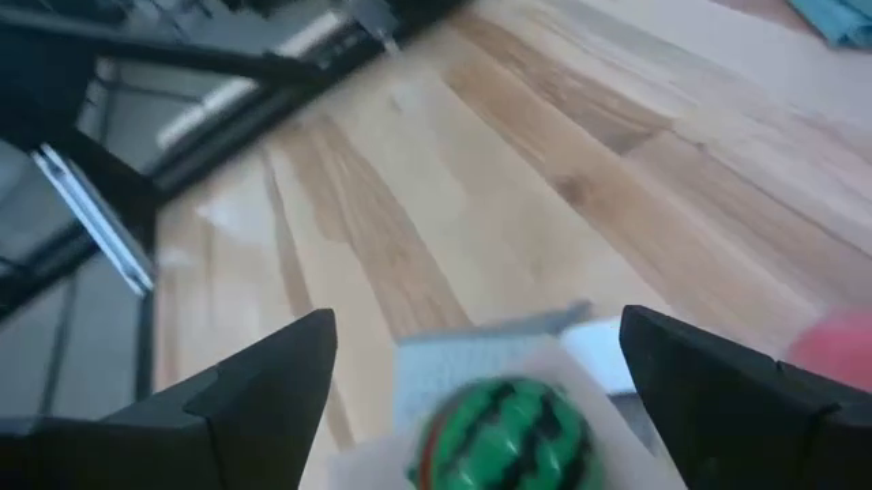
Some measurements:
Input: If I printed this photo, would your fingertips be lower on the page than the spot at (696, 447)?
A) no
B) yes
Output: A
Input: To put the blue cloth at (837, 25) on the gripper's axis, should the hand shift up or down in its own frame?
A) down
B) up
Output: B
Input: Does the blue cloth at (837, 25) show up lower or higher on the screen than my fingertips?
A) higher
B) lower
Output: A
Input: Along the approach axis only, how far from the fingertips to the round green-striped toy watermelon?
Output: 1.1cm
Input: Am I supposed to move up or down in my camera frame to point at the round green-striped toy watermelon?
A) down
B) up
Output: A
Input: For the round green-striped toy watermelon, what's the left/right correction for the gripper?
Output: right by 1.1cm
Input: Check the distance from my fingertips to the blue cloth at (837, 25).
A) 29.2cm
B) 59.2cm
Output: A
